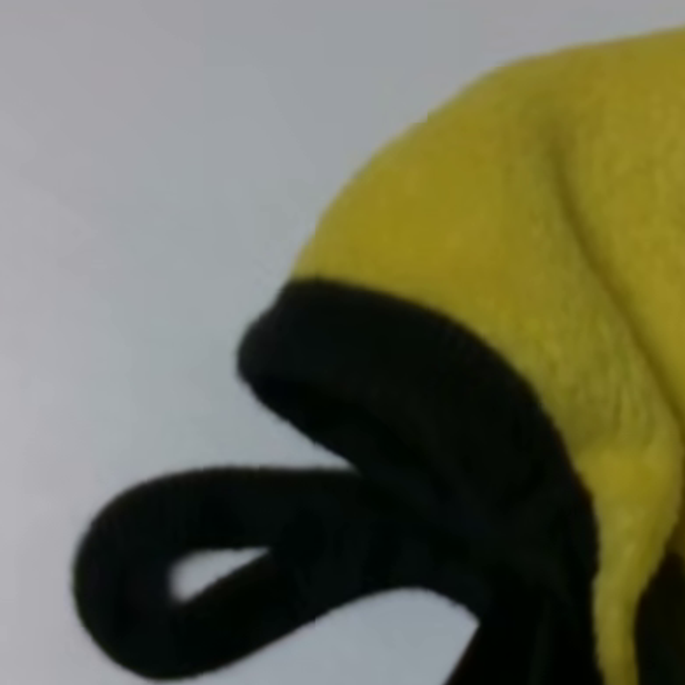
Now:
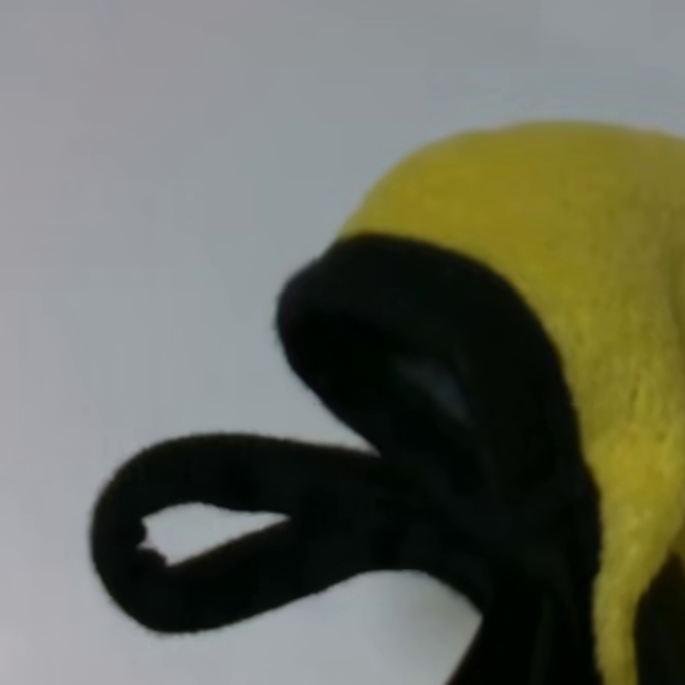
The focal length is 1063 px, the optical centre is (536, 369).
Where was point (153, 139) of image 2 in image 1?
out of view
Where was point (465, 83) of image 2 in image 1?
out of view
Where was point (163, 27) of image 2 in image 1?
out of view
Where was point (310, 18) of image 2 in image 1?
out of view
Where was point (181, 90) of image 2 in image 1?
out of view
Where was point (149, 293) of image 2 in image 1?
out of view
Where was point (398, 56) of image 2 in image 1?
out of view
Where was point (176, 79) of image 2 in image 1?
out of view
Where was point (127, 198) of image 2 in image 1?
out of view
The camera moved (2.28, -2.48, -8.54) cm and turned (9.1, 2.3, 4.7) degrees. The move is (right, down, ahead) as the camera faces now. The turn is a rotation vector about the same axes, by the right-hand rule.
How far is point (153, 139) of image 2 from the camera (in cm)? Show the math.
Match in image 1: out of view, so can't triangulate
Estimated depth ≈ 23.4 cm
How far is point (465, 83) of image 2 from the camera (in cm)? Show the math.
Match in image 1: out of view, so can't triangulate
Estimated depth ≈ 25.6 cm
